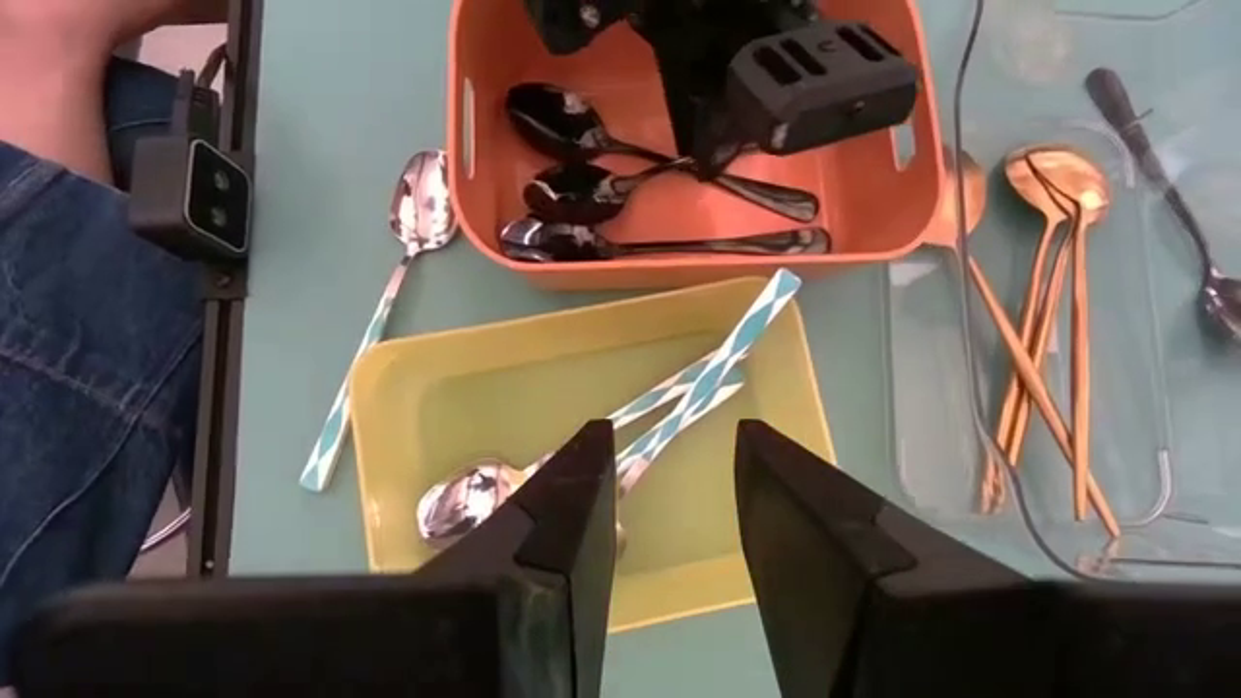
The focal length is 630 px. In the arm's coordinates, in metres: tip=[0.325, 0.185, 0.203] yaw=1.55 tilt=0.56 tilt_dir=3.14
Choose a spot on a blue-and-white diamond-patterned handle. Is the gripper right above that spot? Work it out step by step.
Blue-and-white diamond-patterned handle: at (635, 458)
Spot straight below the gripper: (642, 470)
Offset right in the picture: about -0.004 m
Offset up in the picture: about 0.005 m
Picture right, in the arm's axes = (cos(yaw), sin(yaw)) = (cos(1.55), sin(1.55)) = (0.021, 1.000)
Picture up, in the arm's axes = (-sin(yaw), cos(yaw)) = (-1.000, 0.021)
Move = offset right * picture right + offset up * picture up = -0.004 * (0.021, 1.000) + 0.005 * (-1.000, 0.021) = (-0.005, -0.004) m
New position = tip + move = (0.325, 0.185) + (-0.005, -0.004) = (0.320, 0.181) m
Length of the move = sqrt((-0.005)^2 + (-0.004)^2) = 0.006 m
Lined up (within 0.02 m)? 0.006 < 0.02, so yes
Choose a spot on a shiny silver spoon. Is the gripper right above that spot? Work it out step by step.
Shiny silver spoon: at (419, 214)
Spot straight below the gripper: (642, 470)
Offset right in the picture: about -0.111 m
Offset up in the picture: about 0.124 m
Picture right, in the arm's axes = (cos(yaw), sin(yaw)) = (cos(1.55), sin(1.55)) = (0.021, 1.000)
Picture up, in the arm's axes = (-sin(yaw), cos(yaw)) = (-1.000, 0.021)
Move = offset right * picture right + offset up * picture up = -0.111 * (0.021, 1.000) + 0.124 * (-1.000, 0.021) = (-0.126, -0.108) m
New position = tip + move = (0.325, 0.185) + (-0.126, -0.108) = (0.199, 0.077) m
Length of the move = sqrt((-0.126)^2 + (-0.108)^2) = 0.166 m
Lined up (within 0.02 m)? 0.166 >= 0.02, so no
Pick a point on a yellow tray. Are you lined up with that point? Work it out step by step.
Yellow tray: at (479, 390)
Spot straight below the gripper: (642, 470)
Offset right in the picture: about -0.079 m
Offset up in the picture: about 0.037 m
Picture right, in the arm's axes = (cos(yaw), sin(yaw)) = (cos(1.55), sin(1.55)) = (0.021, 1.000)
Picture up, in the arm's axes = (-sin(yaw), cos(yaw)) = (-1.000, 0.021)
Move = offset right * picture right + offset up * picture up = -0.079 * (0.021, 1.000) + 0.037 * (-1.000, 0.021) = (-0.039, -0.078) m
New position = tip + move = (0.325, 0.185) + (-0.039, -0.078) = (0.286, 0.107) m
Length of the move = sqrt((-0.039)^2 + (-0.078)^2) = 0.087 m
Lined up (within 0.02 m)? 0.087 >= 0.02, so no
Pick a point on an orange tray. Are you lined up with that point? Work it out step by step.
Orange tray: at (877, 190)
Spot straight below the gripper: (642, 470)
Offset right in the picture: about 0.111 m
Offset up in the picture: about 0.130 m
Picture right, in the arm's axes = (cos(yaw), sin(yaw)) = (cos(1.55), sin(1.55)) = (0.021, 1.000)
Picture up, in the arm's axes = (-sin(yaw), cos(yaw)) = (-1.000, 0.021)
Move = offset right * picture right + offset up * picture up = 0.111 * (0.021, 1.000) + 0.130 * (-1.000, 0.021) = (-0.128, 0.114) m
New position = tip + move = (0.325, 0.185) + (-0.128, 0.114) = (0.197, 0.299) m
Length of the move = sqrt((-0.128)^2 + 0.114^2) = 0.171 m
Lined up (within 0.02 m)? 0.171 >= 0.02, so no
